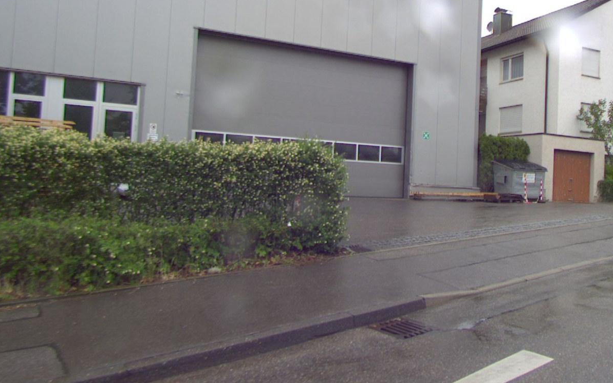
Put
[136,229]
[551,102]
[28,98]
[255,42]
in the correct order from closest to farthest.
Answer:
[136,229]
[28,98]
[255,42]
[551,102]

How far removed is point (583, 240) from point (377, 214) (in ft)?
15.1

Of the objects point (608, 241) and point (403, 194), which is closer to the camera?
point (608, 241)

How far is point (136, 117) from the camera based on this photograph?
15.7 meters

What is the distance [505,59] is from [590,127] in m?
6.02

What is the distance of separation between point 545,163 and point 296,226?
1626 cm

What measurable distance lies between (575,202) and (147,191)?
16015 mm

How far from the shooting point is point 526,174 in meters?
18.9

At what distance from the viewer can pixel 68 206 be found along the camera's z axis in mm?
6644

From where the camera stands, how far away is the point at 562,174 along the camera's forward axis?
67.7 ft

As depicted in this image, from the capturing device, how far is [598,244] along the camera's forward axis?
895 centimetres

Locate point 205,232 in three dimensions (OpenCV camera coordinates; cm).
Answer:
(-122, 48, 646)

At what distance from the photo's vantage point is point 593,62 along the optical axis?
24267mm

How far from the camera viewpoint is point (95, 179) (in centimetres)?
649

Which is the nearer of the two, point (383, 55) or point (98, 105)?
point (98, 105)

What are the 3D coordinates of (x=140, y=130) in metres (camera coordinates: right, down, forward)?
(-4.91, -1.78, 15.67)

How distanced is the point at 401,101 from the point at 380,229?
10.4m

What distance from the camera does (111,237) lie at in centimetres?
580

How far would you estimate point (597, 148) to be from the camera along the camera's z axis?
21050mm

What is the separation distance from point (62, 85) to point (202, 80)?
156 inches

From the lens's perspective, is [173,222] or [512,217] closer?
[173,222]

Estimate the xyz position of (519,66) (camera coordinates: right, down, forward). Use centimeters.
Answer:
(1169, -657, 2665)

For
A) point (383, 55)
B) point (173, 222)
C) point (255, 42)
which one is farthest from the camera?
point (383, 55)
